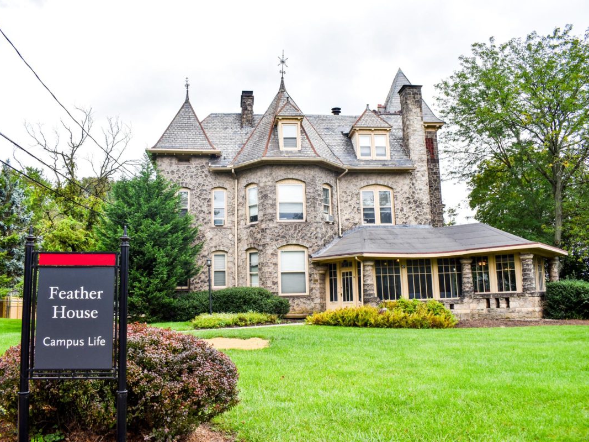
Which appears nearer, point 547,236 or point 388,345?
point 388,345

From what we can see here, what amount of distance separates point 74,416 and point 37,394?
0.39 m

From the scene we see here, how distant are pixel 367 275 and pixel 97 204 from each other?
684 inches

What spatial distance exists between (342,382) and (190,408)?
3.21 meters

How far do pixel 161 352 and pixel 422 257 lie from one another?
1562 centimetres

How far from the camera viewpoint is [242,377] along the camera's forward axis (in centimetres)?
731

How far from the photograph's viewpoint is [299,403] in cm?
574

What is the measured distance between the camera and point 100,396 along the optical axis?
13.4 feet

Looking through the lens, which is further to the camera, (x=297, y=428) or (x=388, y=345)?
(x=388, y=345)

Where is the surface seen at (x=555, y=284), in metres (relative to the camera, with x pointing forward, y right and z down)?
(18.62, 10.27, 2.49)

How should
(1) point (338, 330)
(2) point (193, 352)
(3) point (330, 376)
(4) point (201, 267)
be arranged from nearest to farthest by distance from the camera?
(2) point (193, 352), (3) point (330, 376), (1) point (338, 330), (4) point (201, 267)

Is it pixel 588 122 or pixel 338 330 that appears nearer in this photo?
pixel 338 330

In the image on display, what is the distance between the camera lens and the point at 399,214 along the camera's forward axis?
74.1 feet

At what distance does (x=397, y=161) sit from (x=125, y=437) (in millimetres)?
20810

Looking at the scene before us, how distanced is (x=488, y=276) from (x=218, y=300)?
1089cm

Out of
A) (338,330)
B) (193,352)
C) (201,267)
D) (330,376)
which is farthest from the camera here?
(201,267)

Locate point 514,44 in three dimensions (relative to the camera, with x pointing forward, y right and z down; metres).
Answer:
(25.63, 11.96, -9.59)

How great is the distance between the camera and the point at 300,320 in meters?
19.6

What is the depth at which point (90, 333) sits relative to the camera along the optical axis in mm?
3622

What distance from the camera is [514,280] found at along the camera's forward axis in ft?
60.6

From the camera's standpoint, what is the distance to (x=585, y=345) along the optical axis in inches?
404

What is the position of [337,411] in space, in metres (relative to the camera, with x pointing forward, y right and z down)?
(5.38, 0.50, 2.20)

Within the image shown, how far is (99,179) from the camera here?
28.7 m
